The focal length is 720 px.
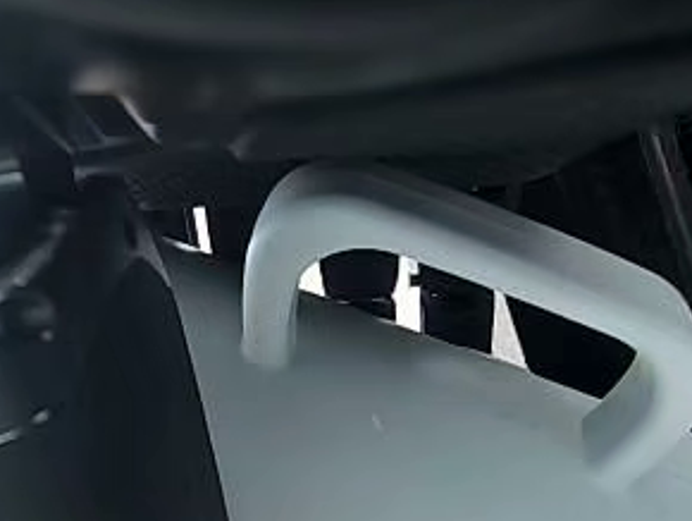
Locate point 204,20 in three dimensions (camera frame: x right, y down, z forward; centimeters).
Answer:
(-1.0, -1.6, 5.1)

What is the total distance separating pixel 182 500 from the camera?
0.07m

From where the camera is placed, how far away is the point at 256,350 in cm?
9.1

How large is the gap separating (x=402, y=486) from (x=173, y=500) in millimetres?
38

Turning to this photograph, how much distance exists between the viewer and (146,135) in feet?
0.19

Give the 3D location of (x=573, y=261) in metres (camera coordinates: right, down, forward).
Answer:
(0.026, 0.001, 0.089)

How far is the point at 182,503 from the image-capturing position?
69mm

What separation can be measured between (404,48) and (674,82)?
2.1cm

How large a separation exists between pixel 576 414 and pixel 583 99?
59 mm

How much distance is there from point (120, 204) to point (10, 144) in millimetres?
11

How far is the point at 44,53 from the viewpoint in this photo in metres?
0.05

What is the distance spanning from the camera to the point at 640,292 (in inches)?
3.66

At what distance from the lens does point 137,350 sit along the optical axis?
64 millimetres

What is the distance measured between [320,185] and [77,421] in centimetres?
3.7

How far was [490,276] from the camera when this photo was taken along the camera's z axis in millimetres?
84

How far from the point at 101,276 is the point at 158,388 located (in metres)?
0.01

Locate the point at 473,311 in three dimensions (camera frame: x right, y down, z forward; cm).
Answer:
(2.5, 1.1, 14.7)

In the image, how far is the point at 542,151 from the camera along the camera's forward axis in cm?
7.2
